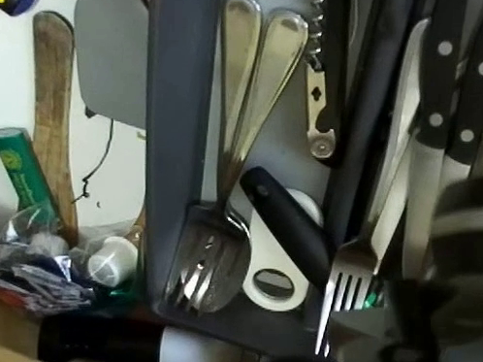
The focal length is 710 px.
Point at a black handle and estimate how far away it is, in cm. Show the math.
Pixel: (298, 233)
Edge pixels: (251, 169), (328, 274)
Size in pixels = √((328 − 251)² + (274 − 169)²) = 130 px
Real size ≈ 8.2 cm
Distance from the camera = focal length × real size / size in pixels = 710 × 8.2 / 130 = 44.8 cm
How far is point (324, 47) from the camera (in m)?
0.386
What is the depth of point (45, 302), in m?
0.506
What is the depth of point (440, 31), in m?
0.363
